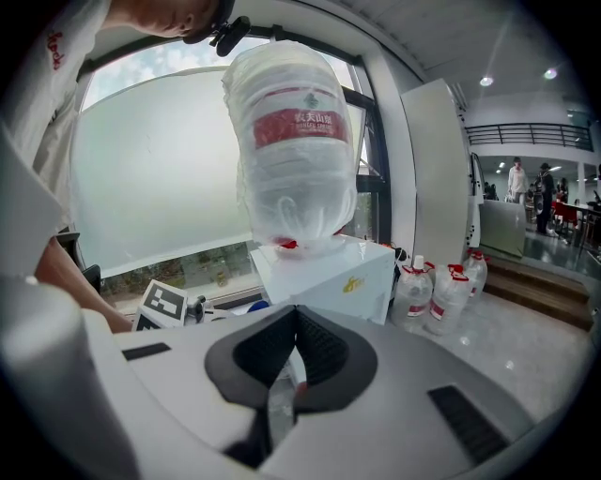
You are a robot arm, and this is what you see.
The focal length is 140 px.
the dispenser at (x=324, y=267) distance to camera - 25.0 centimetres.
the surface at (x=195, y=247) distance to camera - 73.7 centimetres.
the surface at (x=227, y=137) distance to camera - 67.6 centimetres.
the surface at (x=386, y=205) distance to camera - 124.5 centimetres.
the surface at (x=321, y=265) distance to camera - 25.8 centimetres.
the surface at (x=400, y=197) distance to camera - 110.3 centimetres.
